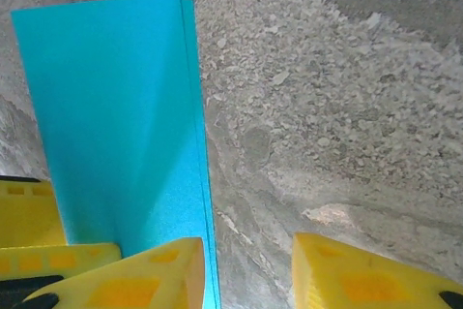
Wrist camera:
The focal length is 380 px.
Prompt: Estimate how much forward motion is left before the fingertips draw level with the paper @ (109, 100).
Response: ~0.071 metres

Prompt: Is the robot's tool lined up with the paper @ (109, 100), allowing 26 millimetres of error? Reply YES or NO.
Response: NO

